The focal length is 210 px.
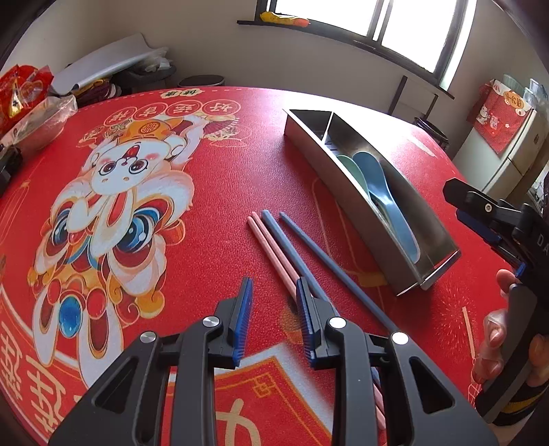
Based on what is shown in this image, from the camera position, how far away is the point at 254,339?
135mm

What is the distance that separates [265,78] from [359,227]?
3.696 ft

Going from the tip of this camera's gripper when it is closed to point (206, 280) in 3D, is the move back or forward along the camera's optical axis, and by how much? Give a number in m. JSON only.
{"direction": "forward", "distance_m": 0.025}

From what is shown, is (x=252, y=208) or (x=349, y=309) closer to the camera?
(x=349, y=309)

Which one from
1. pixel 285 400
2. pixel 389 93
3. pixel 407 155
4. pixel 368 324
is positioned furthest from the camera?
pixel 389 93

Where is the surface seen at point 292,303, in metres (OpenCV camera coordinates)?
(0.015, 0.058, 0.155)

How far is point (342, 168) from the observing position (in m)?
0.20

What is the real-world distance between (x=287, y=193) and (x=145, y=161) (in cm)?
18.5

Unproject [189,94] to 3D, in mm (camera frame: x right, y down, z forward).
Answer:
(-184, -294, 371)

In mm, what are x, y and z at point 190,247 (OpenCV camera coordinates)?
(-70, 16, 170)

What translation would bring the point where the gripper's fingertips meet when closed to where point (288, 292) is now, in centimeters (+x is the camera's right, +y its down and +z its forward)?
(1.3, 1.5, 3.0)

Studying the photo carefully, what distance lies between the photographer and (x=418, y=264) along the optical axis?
0.635ft

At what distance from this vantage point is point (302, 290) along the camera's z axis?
103 mm

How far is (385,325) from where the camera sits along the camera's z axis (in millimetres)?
148

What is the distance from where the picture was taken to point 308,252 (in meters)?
0.18

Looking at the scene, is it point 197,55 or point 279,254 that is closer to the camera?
point 279,254

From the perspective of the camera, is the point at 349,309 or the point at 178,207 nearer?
the point at 349,309

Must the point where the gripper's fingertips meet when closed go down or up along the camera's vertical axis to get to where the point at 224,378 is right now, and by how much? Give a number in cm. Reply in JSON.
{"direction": "down", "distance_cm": 6.8}

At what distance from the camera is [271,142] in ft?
0.92

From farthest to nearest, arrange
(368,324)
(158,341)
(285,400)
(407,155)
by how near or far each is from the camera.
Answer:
(407,155)
(368,324)
(285,400)
(158,341)

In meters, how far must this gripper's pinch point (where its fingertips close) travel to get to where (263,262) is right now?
0.04

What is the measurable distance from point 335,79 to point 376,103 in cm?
34.1

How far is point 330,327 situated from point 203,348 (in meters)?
0.05

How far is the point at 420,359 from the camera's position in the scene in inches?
1.93

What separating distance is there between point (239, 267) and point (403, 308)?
0.16 m

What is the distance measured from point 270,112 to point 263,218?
252 mm

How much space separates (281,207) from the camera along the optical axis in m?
0.21
